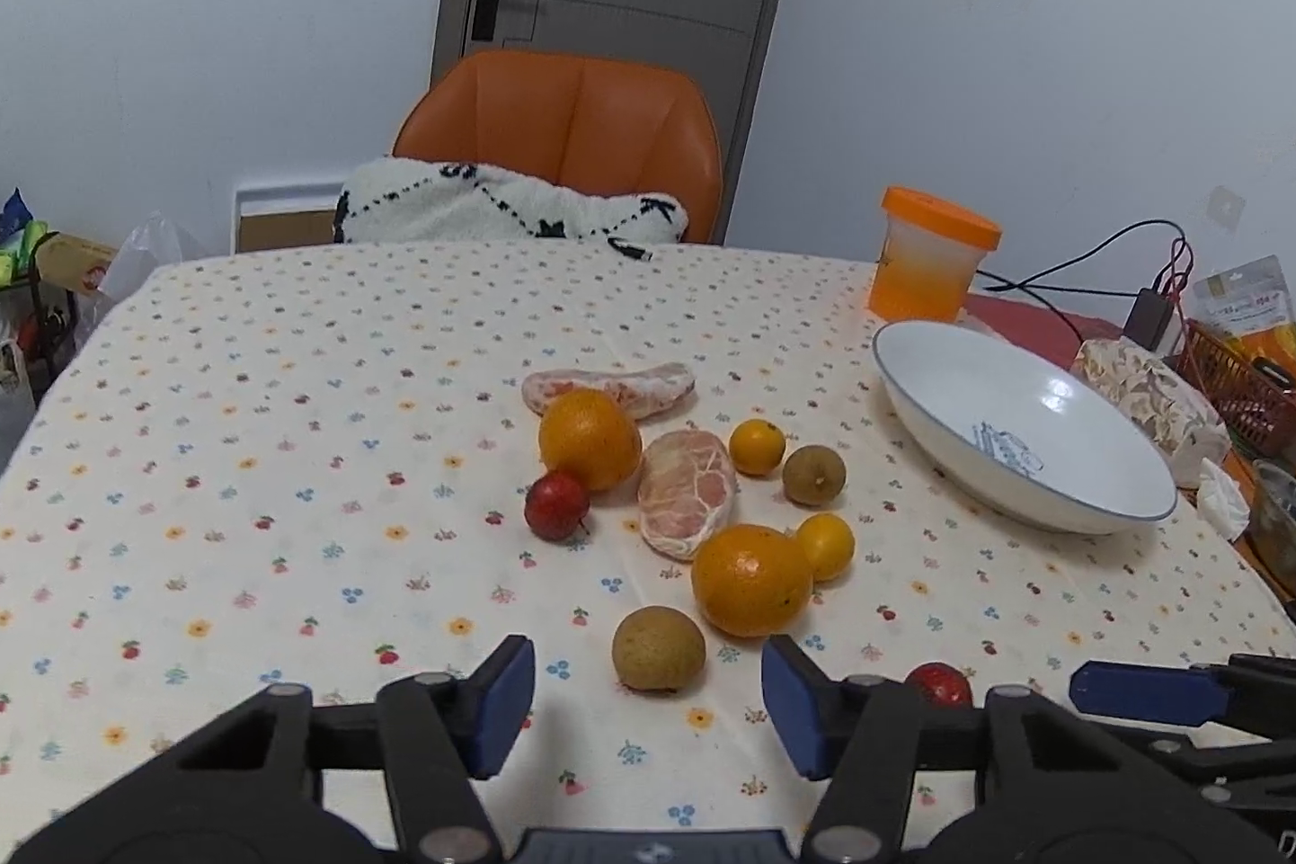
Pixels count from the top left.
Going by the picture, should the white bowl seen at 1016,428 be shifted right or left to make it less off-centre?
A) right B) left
B)
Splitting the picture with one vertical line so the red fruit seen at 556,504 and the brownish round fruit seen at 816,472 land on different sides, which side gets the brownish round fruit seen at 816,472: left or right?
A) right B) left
A)
